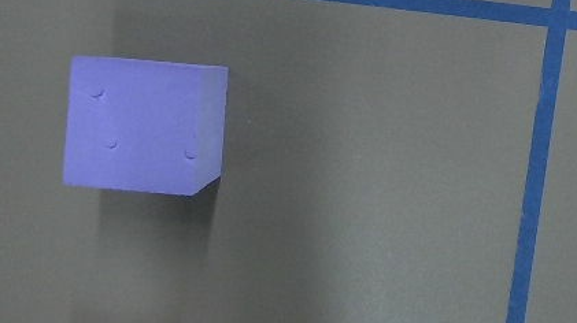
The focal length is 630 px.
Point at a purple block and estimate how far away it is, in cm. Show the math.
Pixel: (145, 118)
Edges: (140, 190), (150, 60)
Apparent span = √((150 - 140)² + (190 - 60)²) = 130 px
Physical span ≈ 6.0 cm
Distance from the camera = focal length × physical span / apparent span = 630 × 6.0 / 130 = 29.1 cm
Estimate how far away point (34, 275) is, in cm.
36.0
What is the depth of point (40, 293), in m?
0.361
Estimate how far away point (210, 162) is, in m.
0.323
